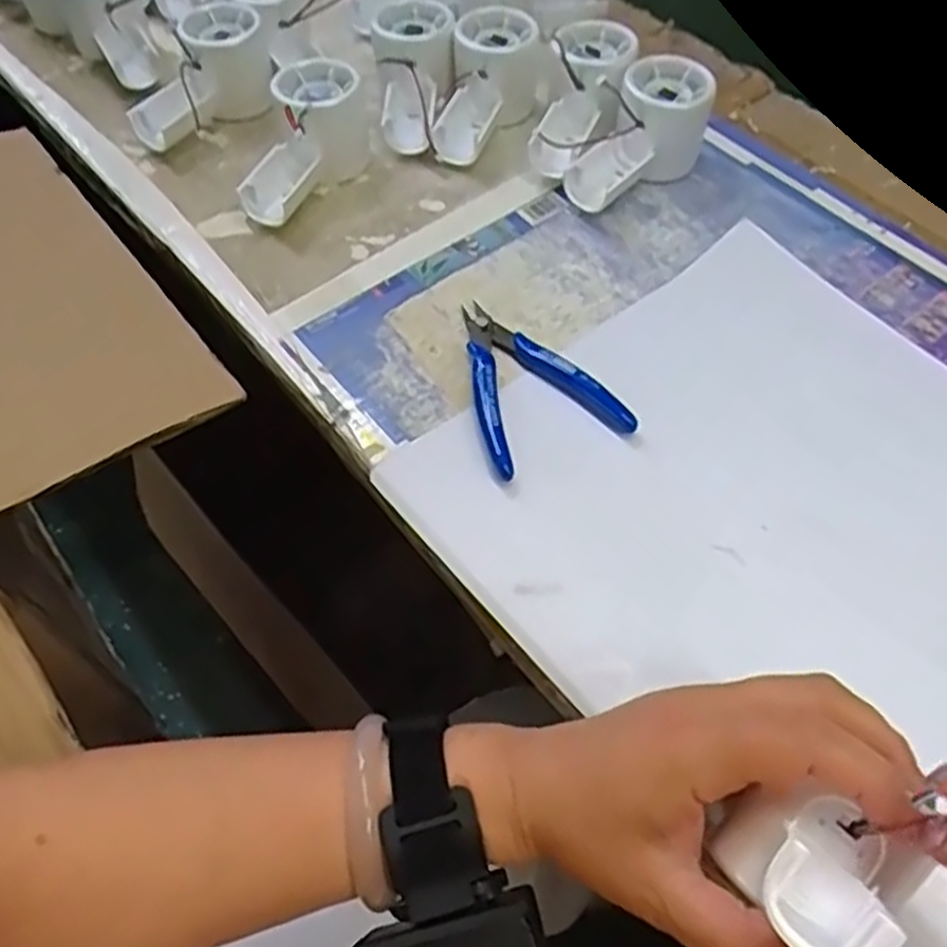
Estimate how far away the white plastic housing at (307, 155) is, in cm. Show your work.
Endpoints: (333, 59), (279, 227)
Actual size ≈ 11.4 cm
Size in pixels = sqrt((333 - 279)^2 + (227 - 59)^2) = 176 px
Focal length ≈ 830 px
Distance from the camera = focal length * actual size / size in pixels = 830 * 11.4 / 176 = 53.8 cm
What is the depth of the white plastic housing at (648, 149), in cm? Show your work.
Endpoints: (687, 57), (593, 213)
Actual size ≈ 11.7 cm
Size in pixels = sqrt((687 - 593)^2 + (213 - 57)^2) = 182 px
Distance from the camera = focal length * actual size / size in pixels = 830 * 11.7 / 182 = 53.4 cm
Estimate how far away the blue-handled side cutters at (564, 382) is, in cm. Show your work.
Endpoints: (462, 307), (634, 432)
Actual size ≈ 11.6 cm
Size in pixels = sqrt((634 - 462)^2 + (432 - 307)^2) = 213 px
Distance from the camera = focal length * actual size / size in pixels = 830 * 11.6 / 213 = 45.2 cm
